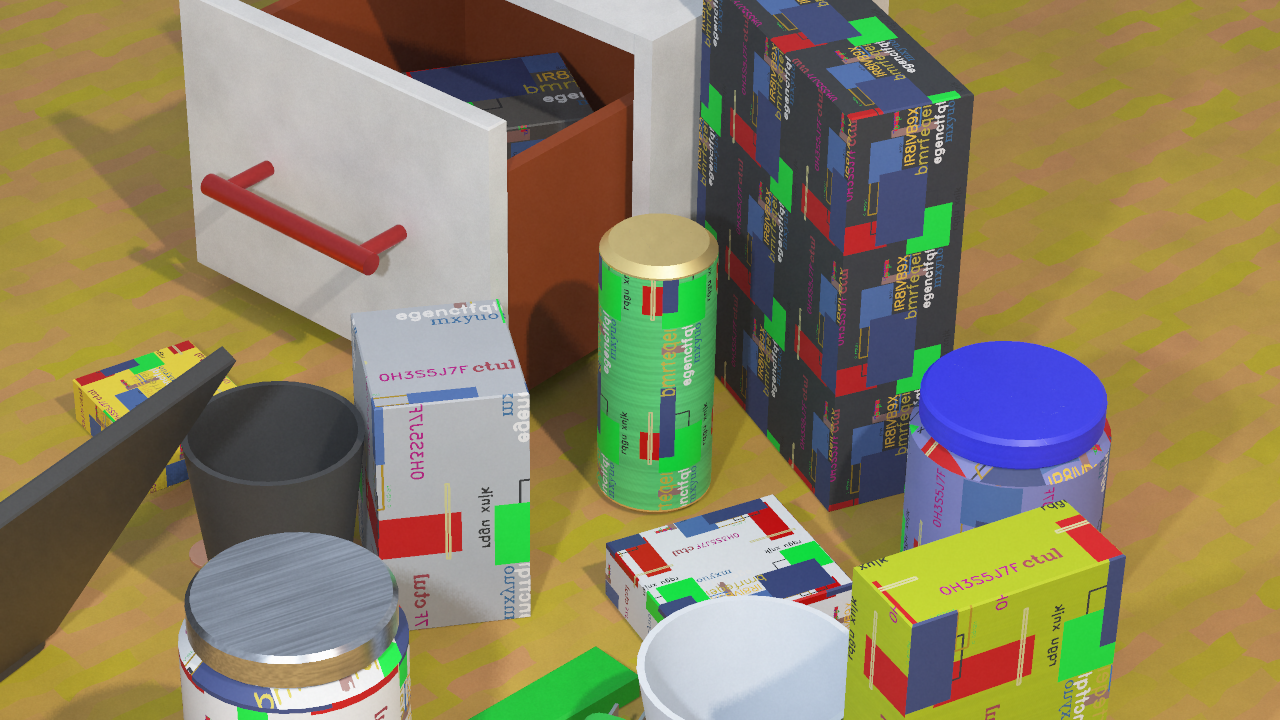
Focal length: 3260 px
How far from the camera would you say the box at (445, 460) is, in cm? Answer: 138 centimetres
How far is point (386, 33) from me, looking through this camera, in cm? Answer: 168 centimetres
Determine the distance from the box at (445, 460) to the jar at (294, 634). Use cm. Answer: 21 centimetres
